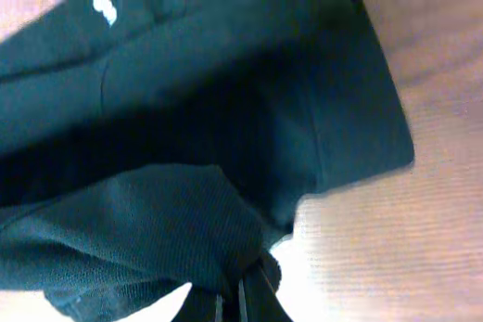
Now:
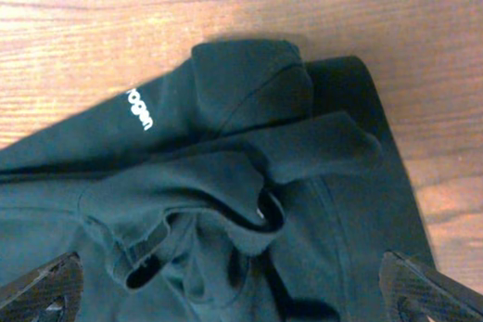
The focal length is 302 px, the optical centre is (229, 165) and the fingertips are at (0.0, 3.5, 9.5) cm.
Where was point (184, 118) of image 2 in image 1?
[151, 6]
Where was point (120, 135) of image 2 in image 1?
[85, 35]
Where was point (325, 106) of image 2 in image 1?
out of view
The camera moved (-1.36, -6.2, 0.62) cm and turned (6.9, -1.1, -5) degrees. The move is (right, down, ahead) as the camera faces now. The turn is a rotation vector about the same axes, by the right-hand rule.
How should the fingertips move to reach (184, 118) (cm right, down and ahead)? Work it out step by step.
Match in image 1: (151, 6)
Lens distortion: small
Corrected for the turn = (151, 6) rotated by (-6.9, 1.1, 5) degrees = (173, 45)
Parallax in y = 45 - 118 = -73 px
Pixels from centre = 45 - 165 = -120 px
Depth = (focal length · move down - pixels from centre · move ahead) / parallax = (302 · (-6.2) - (-120) · 0.62) / (-73) = (-1872.4 - (-74.4)) / (-73) = -1798 / (-73) = 24.6 cm
Right of the camera = (x - centre x) · depth / focal length = (184 - 229) · 24.6 / 302 = -3.7 cm
Down from the camera = (y - centre y) · depth / focal length = (118 - 165) · 24.6 / 302 = -3.8 cm
From the fingertips = (right, down, depth) - fingertips = (-3.7, -3.8, 24.6) - (0.0, 3.5, 9.5) = (-3.7, -7.3, 15.1) cm
If I closed now, would that point be between the fingertips? no
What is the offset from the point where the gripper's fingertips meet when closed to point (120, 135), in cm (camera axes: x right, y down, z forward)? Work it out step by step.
Match in image 1: (85, 35)
Lens distortion: small
Corrected for the turn = (85, 35) rotated by (-6.9, 1.1, 5) degrees = (108, 66)
Parallax in y = 66 - 135 = -69 px
Pixels from centre = 66 - 165 = -99 px
Depth = (focal length · move down - pixels from centre · move ahead) / parallax = (302 · (-6.2) - (-99) · 0.62) / (-69) = (-1872.4 - (-61.38)) / (-69) = -1811.02 / (-69) = 26.2 cm
Right of the camera = (x - centre x) · depth / focal length = (120 - 229) · 26.2 / 302 = -9.5 cm
Down from the camera = (y - centre y) · depth / focal length = (135 - 165) · 26.2 / 302 = -2.6 cm
From the fingertips = (right, down, depth) - fingertips = (-9.5, -2.6, 26.2) - (0.0, 3.5, 9.5) = (-9.5, -6.1, 16.7) cm
If I closed now, would that point be between the fingertips? no
